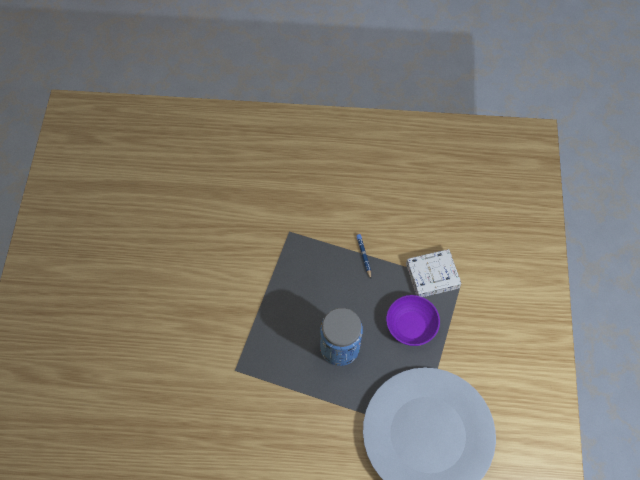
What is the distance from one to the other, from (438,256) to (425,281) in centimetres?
6.4

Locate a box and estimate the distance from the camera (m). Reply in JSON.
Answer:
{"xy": [433, 273], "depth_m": 1.583}

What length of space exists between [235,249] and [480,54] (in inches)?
54.24

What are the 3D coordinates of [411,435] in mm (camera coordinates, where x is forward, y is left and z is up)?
(1464, -174, -372)

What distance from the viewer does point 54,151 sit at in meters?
1.740

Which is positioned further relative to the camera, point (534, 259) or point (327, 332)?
point (534, 259)

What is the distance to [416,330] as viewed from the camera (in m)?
1.554

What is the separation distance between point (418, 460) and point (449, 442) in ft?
0.227

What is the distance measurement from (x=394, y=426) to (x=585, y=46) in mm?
1719

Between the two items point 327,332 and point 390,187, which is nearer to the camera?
point 327,332

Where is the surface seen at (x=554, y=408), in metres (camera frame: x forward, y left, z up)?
(1.493, -0.454, -0.327)

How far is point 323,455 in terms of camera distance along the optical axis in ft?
4.768

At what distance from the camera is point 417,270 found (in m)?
1.586

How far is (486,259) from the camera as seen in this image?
1628 millimetres

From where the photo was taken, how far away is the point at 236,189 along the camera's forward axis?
169.9cm

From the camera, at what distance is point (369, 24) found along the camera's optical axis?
2667mm

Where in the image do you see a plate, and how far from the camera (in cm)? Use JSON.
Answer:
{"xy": [429, 428], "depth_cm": 147.0}

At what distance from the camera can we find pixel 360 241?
163.3 cm

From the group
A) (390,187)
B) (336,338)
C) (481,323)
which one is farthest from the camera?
(390,187)
